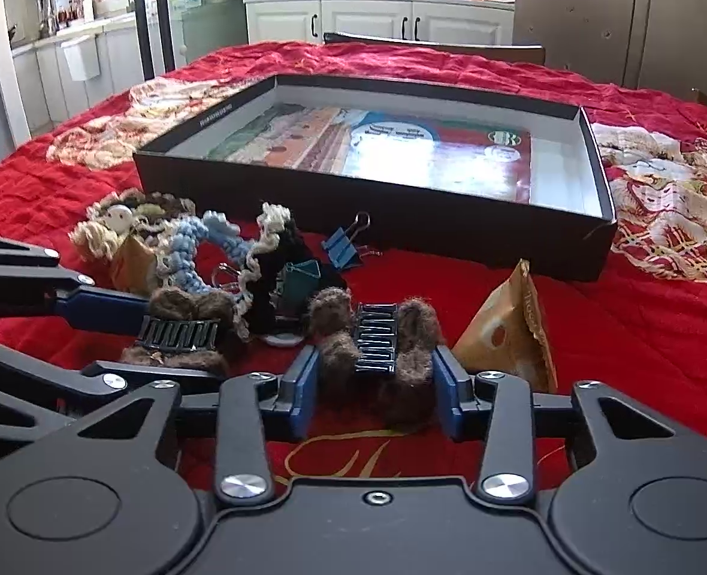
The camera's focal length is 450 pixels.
distance camera the spot at (79, 396)
[centimeters] No need to be exact. Answer: 11 centimetres
What is the distance between the camera and the spot at (156, 277)? [centimeters] No need to be exact. Answer: 20 centimetres
Are the camera and the spot at (468, 352) separated by more than 40 centimetres? (Y/N) Answer: N
Camera distance of the spot at (92, 154)? [centimeters] No need to be exact. Answer: 40 centimetres
What's the range from the camera to the spot at (631, 354)? [centimeters] No need to be exact. Answer: 18 centimetres
Depth to the spot at (683, 236), please. [centimeters] No need to be exact. Answer: 25 centimetres
How far apart, point to point, are the spot at (79, 396) and the spot at (631, 354)? [centimeters] No need to be exact. Answer: 22 centimetres
Guess how far the spot at (461, 348) is from the lens. [centimeters] No need to be exact. Answer: 17 centimetres
